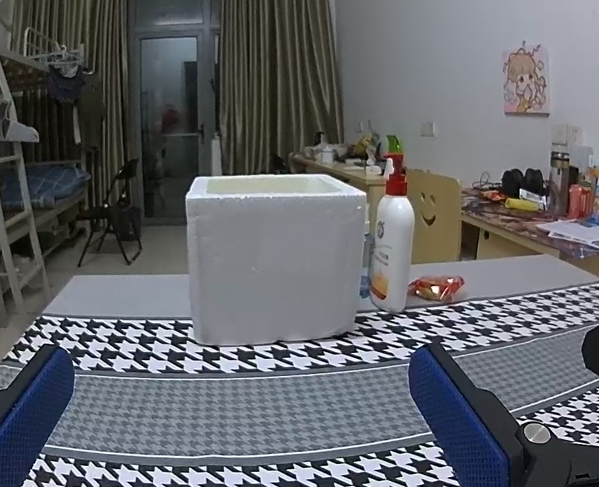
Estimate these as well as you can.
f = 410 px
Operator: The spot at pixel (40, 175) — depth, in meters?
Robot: The spot at pixel (40, 175) sits about 2.986 m away.
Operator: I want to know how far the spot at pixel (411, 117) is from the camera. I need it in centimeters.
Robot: It's roughly 257.6 cm from the lens.
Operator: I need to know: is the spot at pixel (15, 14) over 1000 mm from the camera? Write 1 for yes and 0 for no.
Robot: 1
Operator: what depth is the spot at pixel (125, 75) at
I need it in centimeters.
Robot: The camera is 338.7 cm from the spot at pixel (125, 75).
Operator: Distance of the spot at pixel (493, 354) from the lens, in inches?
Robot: 15.9 in.
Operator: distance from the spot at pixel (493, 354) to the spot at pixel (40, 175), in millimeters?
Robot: Best guess: 3629 mm.
